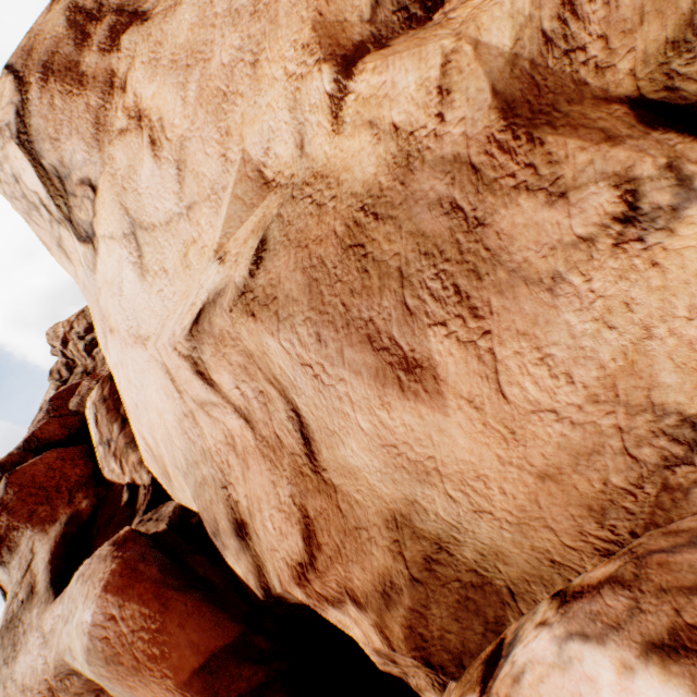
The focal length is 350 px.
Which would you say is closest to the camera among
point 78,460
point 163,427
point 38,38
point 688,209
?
point 688,209

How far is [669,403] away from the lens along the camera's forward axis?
6.39 feet

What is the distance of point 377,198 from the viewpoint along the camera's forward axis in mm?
2777

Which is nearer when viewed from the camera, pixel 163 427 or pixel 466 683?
pixel 466 683

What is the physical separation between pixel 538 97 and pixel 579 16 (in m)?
0.52

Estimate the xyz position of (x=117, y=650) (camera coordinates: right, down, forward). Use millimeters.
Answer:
(-2719, 3550, 4094)

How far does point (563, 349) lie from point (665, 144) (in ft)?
4.34

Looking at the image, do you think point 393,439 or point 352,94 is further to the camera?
point 352,94

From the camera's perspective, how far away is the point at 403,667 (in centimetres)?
370

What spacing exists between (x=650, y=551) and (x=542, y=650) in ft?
2.92

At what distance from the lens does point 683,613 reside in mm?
1689

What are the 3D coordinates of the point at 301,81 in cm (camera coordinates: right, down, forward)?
(-46, -260, 338)

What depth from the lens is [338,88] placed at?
10.2ft

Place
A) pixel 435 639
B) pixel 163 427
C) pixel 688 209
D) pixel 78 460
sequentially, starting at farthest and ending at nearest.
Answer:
pixel 78 460, pixel 163 427, pixel 435 639, pixel 688 209

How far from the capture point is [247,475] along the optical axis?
12.1 ft

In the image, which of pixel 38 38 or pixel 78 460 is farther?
pixel 78 460

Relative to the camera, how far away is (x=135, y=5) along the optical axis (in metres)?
6.26

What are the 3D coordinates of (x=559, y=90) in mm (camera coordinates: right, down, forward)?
(1453, -1775, 2402)

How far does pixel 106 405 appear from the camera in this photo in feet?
29.2

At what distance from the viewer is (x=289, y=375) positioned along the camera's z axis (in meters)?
2.99

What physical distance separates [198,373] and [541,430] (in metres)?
3.19

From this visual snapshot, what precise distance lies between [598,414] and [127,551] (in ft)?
19.0

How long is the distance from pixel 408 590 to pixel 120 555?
4.00 metres
